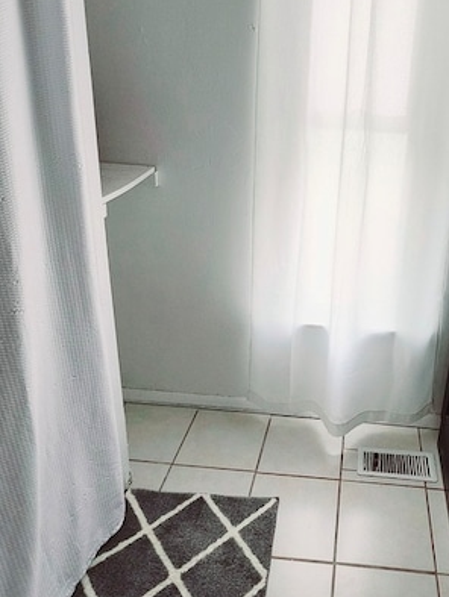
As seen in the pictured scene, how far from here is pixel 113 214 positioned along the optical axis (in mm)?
2083

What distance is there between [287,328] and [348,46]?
3.60 feet

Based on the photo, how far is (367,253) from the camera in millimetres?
1800

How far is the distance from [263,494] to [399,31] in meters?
1.69

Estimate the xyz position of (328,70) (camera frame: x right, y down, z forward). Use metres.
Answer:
(0.35, -0.78, 1.58)

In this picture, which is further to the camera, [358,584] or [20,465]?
[358,584]

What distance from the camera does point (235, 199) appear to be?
1919 mm

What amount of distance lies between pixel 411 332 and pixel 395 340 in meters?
0.08

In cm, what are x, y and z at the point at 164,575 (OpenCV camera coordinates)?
(-15, 80, 172)

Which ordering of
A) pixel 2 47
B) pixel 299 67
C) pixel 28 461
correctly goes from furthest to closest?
pixel 299 67 → pixel 28 461 → pixel 2 47

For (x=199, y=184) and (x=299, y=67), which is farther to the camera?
(x=199, y=184)

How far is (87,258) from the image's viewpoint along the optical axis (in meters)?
1.38

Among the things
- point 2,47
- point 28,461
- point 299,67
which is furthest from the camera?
point 299,67

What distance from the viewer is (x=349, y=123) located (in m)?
1.60

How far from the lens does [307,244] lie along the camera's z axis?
1.85m

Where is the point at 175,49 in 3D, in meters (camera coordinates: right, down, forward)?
(-0.17, -0.90, 1.74)

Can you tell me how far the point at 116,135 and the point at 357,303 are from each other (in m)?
1.11

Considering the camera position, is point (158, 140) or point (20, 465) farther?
point (158, 140)

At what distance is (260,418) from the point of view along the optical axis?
230 centimetres

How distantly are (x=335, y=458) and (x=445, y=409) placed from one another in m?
0.48

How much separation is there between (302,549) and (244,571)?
0.19 m

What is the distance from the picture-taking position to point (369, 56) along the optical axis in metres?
1.49

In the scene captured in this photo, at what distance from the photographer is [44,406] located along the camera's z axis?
4.66ft
